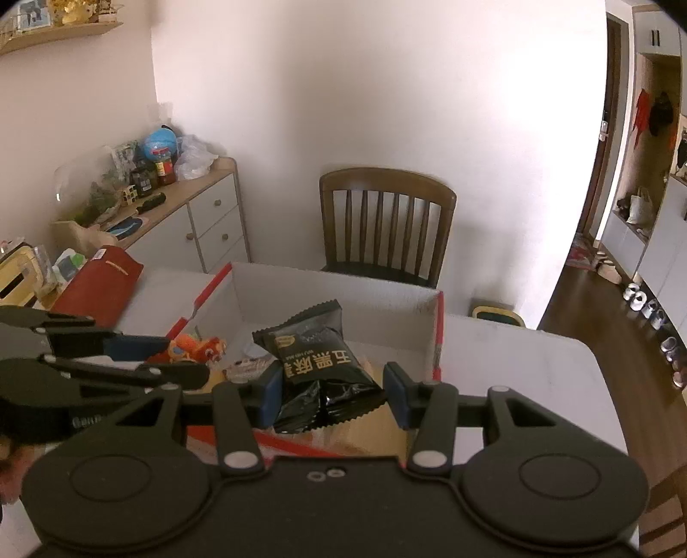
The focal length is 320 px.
Depth check: is the spot at (229, 104) in front of the spot at (567, 334) from the camera's point of view?
yes
depth of the spot at (238, 430)
approx. 7 centimetres
Give the depth of the spot at (219, 411) relative to the camera.
approx. 8 centimetres
Distance of the spot at (238, 430) relative to the spot at (567, 334)?
approx. 193 centimetres
